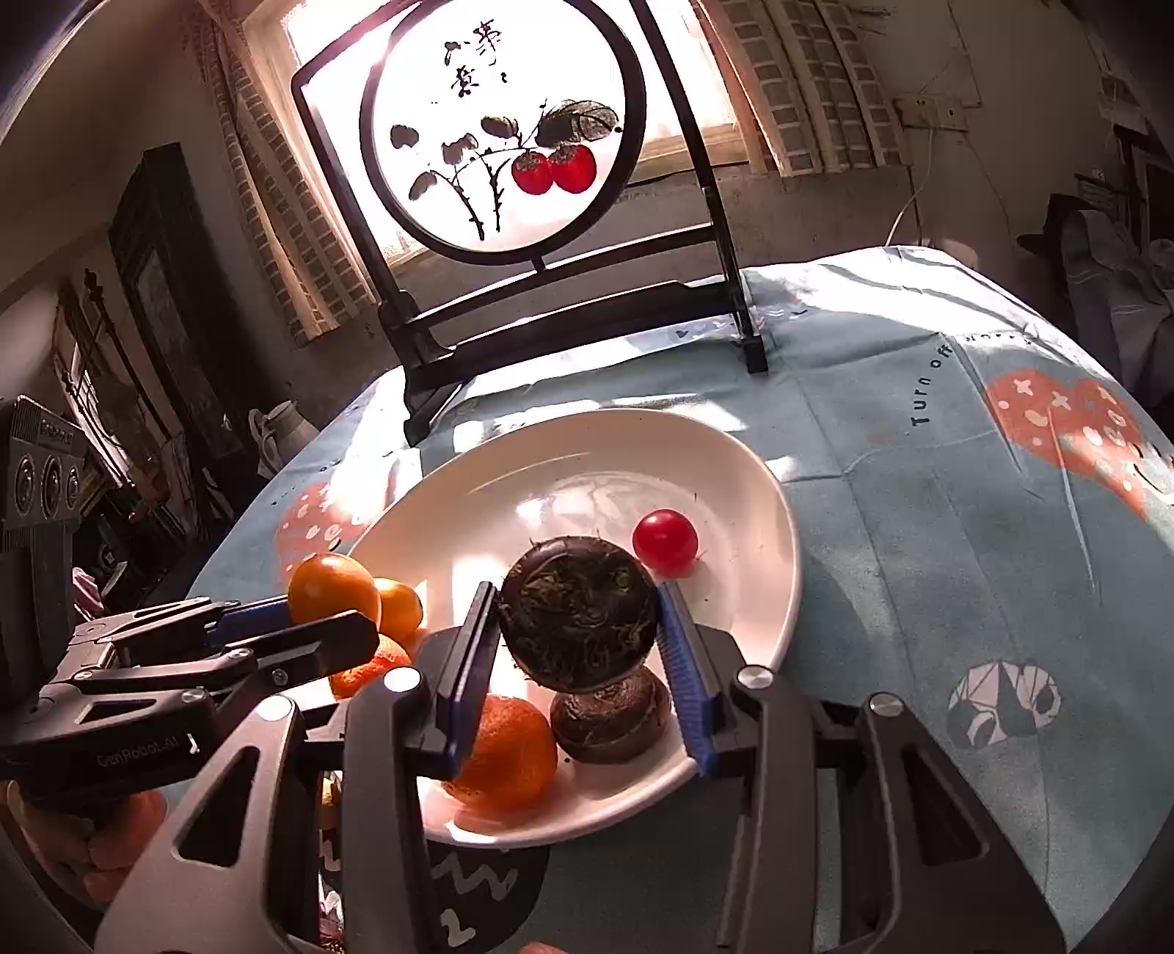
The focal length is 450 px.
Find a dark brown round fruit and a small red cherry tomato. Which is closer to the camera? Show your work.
Dark brown round fruit: pixel (580, 610), depth ≈ 10.5 cm
Small red cherry tomato: pixel (662, 538), depth ≈ 19.5 cm
Comparison: 10.5 < 19.5
Answer: dark brown round fruit
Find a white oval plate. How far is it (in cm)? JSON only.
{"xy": [588, 472], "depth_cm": 28.1}
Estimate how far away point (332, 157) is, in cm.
32.8
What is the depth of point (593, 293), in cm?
97.4
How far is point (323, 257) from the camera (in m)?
0.945
